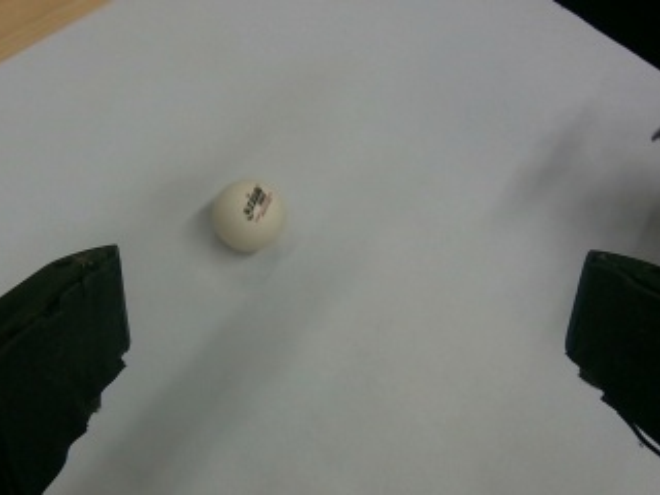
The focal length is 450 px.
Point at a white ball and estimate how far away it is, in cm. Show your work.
Pixel: (248, 213)
Edge pixels: (223, 190), (273, 240)
Size in pixels = √((273 − 223)² + (240 − 190)²) = 71 px
True size ≈ 3.7 cm
Distance from the camera = focal length × true size / size in pixels = 450 × 3.7 / 71 = 23.5 cm
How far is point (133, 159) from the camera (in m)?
0.270
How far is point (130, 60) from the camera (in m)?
0.298
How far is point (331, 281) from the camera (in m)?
0.265
